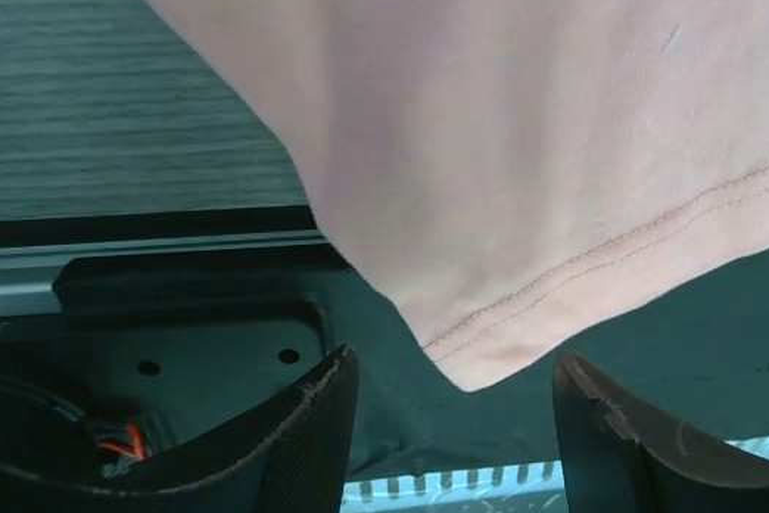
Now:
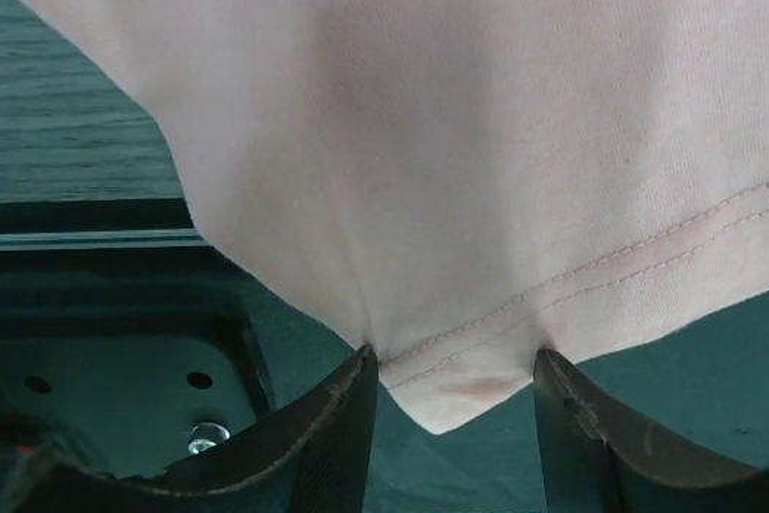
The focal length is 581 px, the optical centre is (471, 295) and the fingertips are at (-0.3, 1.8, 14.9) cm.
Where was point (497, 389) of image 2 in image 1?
[523, 355]
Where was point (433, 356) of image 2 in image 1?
[475, 328]
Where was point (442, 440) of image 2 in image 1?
[475, 398]
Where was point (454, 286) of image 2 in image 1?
[500, 271]
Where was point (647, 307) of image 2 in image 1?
[638, 280]
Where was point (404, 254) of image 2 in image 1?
[464, 247]
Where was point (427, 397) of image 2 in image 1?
[468, 363]
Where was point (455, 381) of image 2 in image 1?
[491, 348]
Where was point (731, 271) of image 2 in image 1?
[698, 250]
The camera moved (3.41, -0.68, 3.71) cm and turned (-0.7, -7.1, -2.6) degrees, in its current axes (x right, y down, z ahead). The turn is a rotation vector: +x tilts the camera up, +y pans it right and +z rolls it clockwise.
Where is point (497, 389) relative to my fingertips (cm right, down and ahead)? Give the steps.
In image 1: (523, 355)
Lens distortion: small
Without the rotation = (523, 355) rotated by (0.7, 7.1, 2.6) degrees = (594, 353)
Parallax in x = 594 - 497 = 97 px
Pixels from centre = 594 - 471 = 123 px
Depth = (focal length * move right - pixels from centre * move ahead) / parallax = (581 * 3.41 - 123 * 3.71) / 97 = (1981.21 - 456.33) / 97 = 1524.88 / 97 = 15.7 cm
Right of the camera = (x - centre x) * depth / focal length = (497 - 471) * 15.7 / 581 = 0.7 cm
Down from the camera = (y - centre y) * depth / focal length = (389 - 295) * 15.7 / 581 = 2.5 cm
From the fingertips = (right, down, depth) - fingertips = (0.7, 2.5, 15.7) - (-0.3, 1.8, 14.9) = (1.0, 0.7, 0.8) cm
Is that point where the fingertips would close? maybe
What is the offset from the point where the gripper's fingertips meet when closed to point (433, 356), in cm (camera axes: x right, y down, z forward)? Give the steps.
In image 1: (475, 328)
Lens distortion: small
Without the rotation = (475, 328) rotated by (0.7, 7.1, 2.6) degrees = (546, 323)
Parallax in x = 546 - 433 = 113 px
Pixels from centre = 546 - 471 = 75 px
Depth = (focal length * move right - pixels from centre * move ahead) / parallax = (581 * 3.41 - 75 * 3.71) / 113 = (1981.21 - 278.25) / 113 = 1702.96 / 113 = 15.1 cm
Right of the camera = (x - centre x) * depth / focal length = (433 - 471) * 15.1 / 581 = -1.0 cm
Down from the camera = (y - centre y) * depth / focal length = (356 - 295) * 15.1 / 581 = 1.6 cm
From the fingertips = (right, down, depth) - fingertips = (-1.0, 1.6, 15.1) - (-0.3, 1.8, 14.9) = (-0.7, -0.2, 0.2) cm
Is that point where the fingertips would close? yes
